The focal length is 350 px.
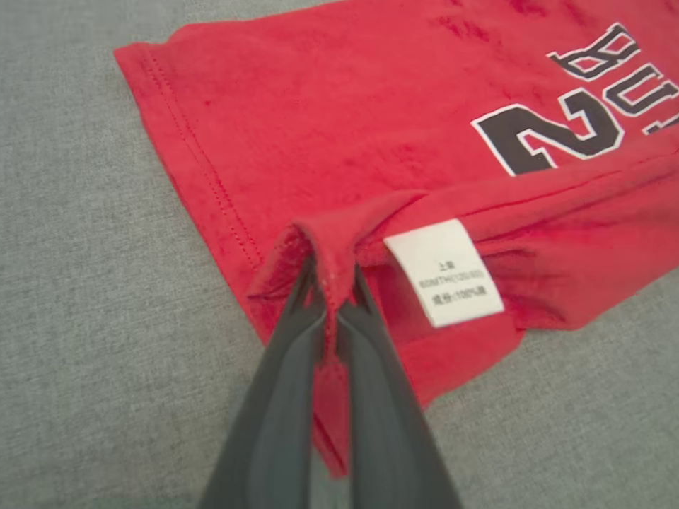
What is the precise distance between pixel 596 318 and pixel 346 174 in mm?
128

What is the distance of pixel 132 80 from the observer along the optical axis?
0.517 ft

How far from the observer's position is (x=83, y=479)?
0.107 meters

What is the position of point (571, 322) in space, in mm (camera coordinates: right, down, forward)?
(100, 29, 153)

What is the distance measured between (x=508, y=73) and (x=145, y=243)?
0.208m

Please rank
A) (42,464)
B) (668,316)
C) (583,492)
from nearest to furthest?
(42,464)
(583,492)
(668,316)

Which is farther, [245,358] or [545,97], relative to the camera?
[545,97]

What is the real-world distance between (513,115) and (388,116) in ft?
0.222

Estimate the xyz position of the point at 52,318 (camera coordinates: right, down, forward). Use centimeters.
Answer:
(-10.6, 2.4, 12.0)

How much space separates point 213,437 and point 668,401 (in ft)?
0.621

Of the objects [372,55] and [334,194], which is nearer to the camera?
[334,194]

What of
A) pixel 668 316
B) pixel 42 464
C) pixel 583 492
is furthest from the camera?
pixel 668 316

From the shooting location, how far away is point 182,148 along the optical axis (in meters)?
0.151

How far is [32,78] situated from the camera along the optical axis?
15.1 cm

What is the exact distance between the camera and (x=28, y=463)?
106 mm

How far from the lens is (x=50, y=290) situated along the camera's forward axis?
122 millimetres

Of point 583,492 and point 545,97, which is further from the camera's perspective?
point 545,97

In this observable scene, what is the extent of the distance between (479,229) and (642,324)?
95mm

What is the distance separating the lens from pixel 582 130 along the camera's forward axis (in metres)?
0.187

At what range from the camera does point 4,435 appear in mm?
107

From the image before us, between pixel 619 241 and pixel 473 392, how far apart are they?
10.5cm

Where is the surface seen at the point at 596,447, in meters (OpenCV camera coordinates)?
(0.103, 0.077, 0.141)

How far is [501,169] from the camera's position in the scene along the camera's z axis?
0.555ft
